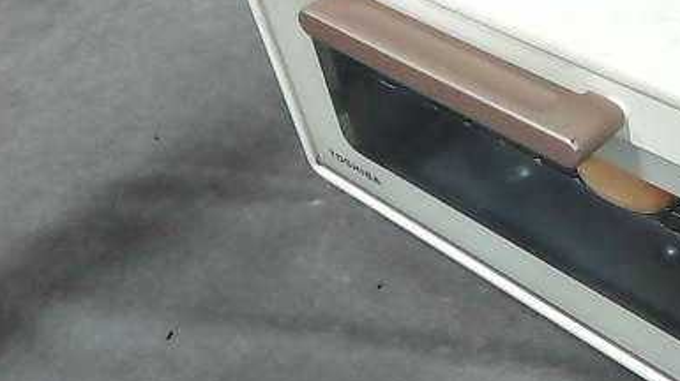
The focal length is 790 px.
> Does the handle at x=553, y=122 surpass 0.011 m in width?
yes
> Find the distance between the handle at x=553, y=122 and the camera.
0.264 m
